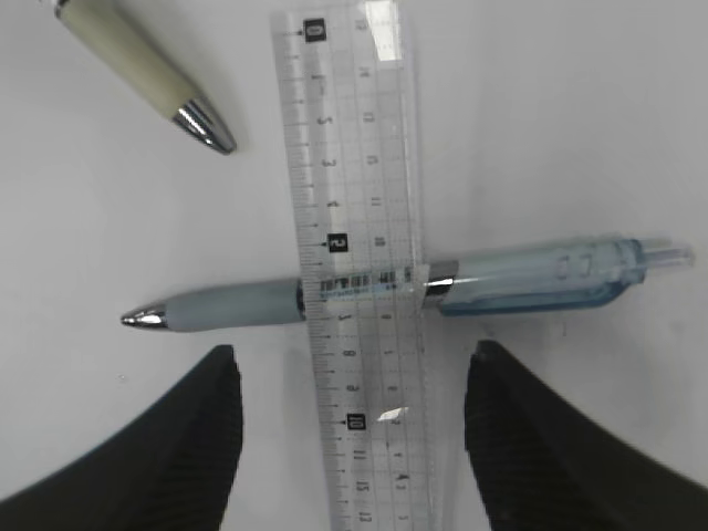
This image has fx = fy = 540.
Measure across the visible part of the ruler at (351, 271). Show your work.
True span ≈ 3.1 cm
Edge pixels: (302, 277), (419, 263)
Apparent span = √((419 - 302)² + (277 - 263)²) = 118 px
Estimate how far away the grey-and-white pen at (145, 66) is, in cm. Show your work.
True span ≈ 1.2 cm
Edge pixels: (128, 84), (160, 52)
Apparent span = √((160 - 128)² + (84 - 52)²) = 45 px
Distance = focal length · true span / apparent span = 540 · 1.2 / 45 = 14.4 cm
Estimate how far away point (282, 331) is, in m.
0.157
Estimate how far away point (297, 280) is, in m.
0.150
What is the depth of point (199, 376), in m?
0.101
